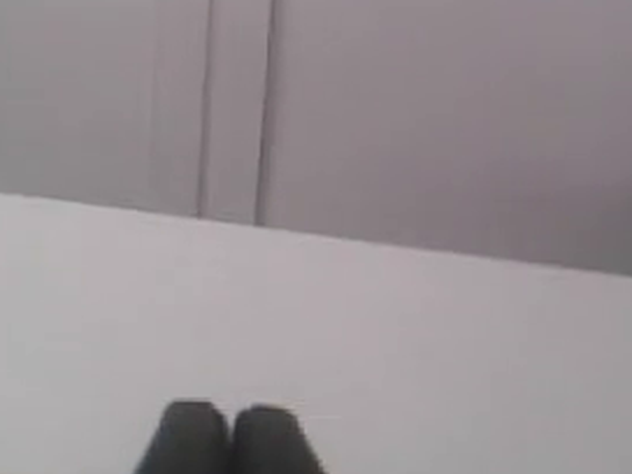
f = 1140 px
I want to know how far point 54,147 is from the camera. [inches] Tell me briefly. In this image, the depth of point 54,147 is roughly 38.8 inches.
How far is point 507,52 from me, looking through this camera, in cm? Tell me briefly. Relative to the camera, point 507,52 sits at a depth of 88.1 centimeters.
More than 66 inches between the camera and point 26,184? nope
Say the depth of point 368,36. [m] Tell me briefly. Point 368,36 lies at roughly 0.894 meters from the camera.
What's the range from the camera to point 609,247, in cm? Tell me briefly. From the lens, point 609,247 is about 92.8 centimeters away.
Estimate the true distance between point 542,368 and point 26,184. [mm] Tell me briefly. The distance separating point 542,368 and point 26,184 is roughly 548 millimeters.
